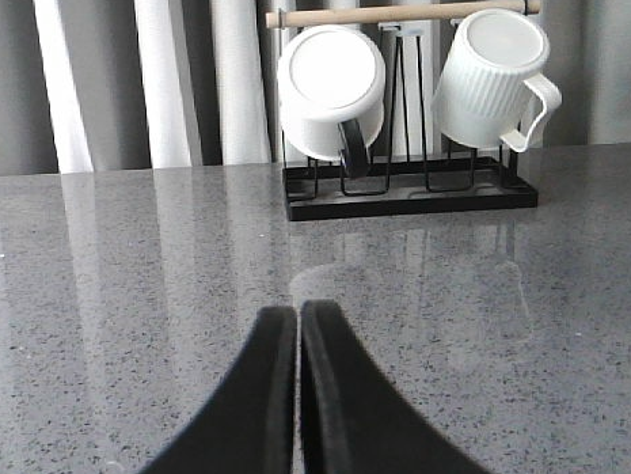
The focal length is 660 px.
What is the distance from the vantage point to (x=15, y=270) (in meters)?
0.512

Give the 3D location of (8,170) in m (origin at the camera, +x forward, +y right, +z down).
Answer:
(0.771, -0.355, -0.077)

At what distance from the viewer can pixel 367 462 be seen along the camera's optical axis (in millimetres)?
71

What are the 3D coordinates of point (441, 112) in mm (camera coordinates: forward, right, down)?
(598, 115, -113)

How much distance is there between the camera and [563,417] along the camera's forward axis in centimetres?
32.3

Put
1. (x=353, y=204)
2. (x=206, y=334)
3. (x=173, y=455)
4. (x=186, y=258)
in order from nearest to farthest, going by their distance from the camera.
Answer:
(x=173, y=455) → (x=206, y=334) → (x=186, y=258) → (x=353, y=204)

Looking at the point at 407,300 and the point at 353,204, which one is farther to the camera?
the point at 353,204

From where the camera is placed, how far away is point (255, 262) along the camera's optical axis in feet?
1.662

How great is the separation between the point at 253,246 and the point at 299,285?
0.086 metres

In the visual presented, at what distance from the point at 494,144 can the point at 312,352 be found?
53.4 cm

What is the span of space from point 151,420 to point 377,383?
272 millimetres

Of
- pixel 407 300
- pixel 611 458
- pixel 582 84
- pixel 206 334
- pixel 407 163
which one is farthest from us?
pixel 582 84

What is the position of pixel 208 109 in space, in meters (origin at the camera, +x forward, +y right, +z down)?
(0.780, -0.127, -0.151)

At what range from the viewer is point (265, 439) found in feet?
0.247

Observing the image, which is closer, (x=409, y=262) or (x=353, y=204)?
(x=409, y=262)

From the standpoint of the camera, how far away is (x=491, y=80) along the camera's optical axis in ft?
1.743

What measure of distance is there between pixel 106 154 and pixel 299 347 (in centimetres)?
71.6

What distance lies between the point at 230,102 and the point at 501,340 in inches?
18.62

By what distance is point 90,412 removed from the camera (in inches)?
13.50

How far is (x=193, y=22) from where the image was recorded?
2.442 feet

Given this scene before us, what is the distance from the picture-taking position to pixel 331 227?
0.571 meters

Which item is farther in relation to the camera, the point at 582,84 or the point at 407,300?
the point at 582,84

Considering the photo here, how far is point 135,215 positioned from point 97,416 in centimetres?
30.7
